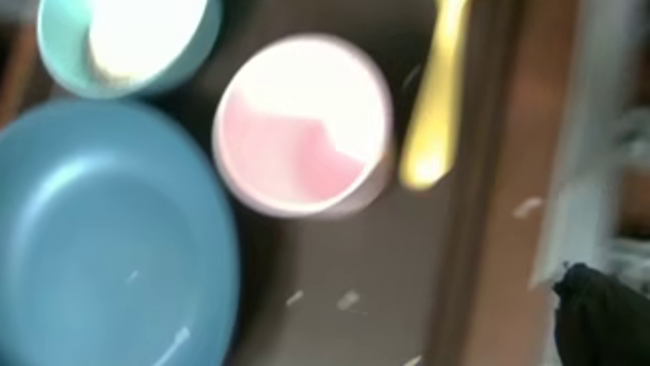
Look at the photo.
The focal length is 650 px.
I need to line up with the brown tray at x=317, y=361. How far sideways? 4.1cm right.
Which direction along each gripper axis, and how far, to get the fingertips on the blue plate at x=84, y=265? 9.4cm left, 19.0cm down, 24.3cm forward.
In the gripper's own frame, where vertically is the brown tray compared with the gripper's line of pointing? 19.0cm down.
